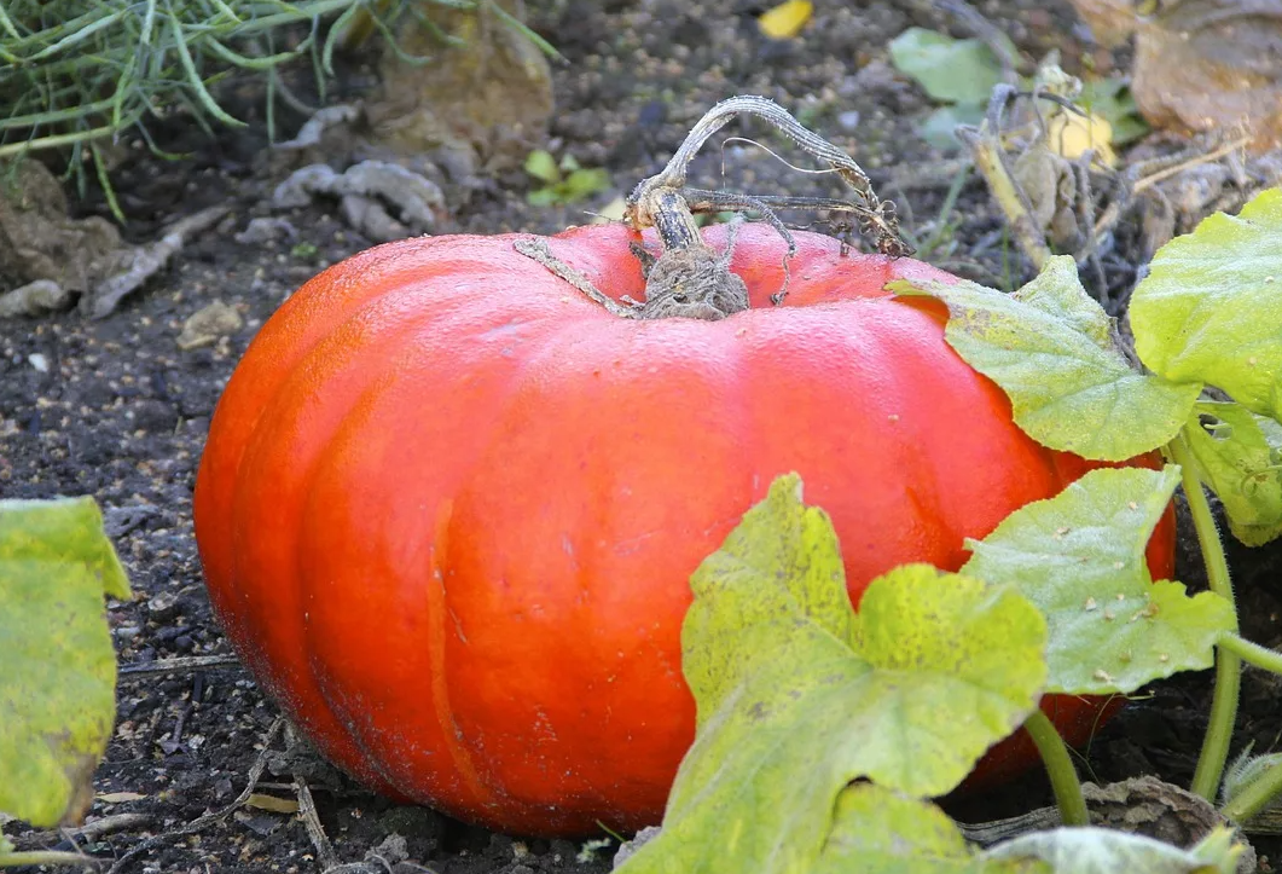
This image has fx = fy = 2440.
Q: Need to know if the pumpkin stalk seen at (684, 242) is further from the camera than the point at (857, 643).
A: yes
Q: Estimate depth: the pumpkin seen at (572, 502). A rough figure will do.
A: approx. 77 centimeters
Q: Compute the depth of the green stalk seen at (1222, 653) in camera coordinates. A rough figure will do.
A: approx. 80 centimeters
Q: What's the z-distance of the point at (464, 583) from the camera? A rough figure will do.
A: approx. 78 centimeters
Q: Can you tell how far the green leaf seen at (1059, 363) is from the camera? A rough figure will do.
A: approx. 82 centimeters
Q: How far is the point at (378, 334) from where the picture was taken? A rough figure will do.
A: approx. 84 centimeters
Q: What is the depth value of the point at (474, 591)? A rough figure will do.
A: approx. 78 centimeters
